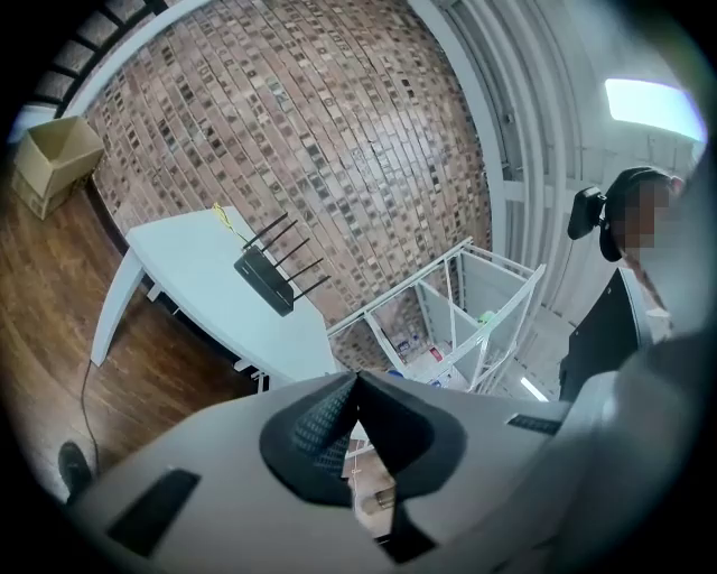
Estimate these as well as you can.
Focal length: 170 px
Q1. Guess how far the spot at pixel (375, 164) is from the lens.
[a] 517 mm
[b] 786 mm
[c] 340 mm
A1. [b]

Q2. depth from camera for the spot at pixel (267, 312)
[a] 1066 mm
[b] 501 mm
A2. [b]

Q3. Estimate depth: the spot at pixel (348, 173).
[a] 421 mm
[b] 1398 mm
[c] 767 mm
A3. [c]

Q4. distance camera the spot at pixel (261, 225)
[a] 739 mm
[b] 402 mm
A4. [a]

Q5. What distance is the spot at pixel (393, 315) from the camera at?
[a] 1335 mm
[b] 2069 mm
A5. [a]

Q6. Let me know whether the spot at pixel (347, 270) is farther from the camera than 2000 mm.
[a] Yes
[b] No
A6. [b]

